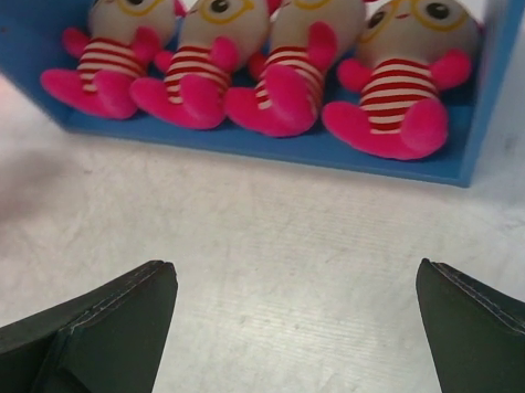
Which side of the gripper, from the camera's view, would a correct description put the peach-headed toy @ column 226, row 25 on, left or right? Left
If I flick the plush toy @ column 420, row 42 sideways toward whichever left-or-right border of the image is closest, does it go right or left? Right
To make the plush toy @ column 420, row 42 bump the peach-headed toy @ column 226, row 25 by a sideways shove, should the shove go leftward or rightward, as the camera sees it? Leftward
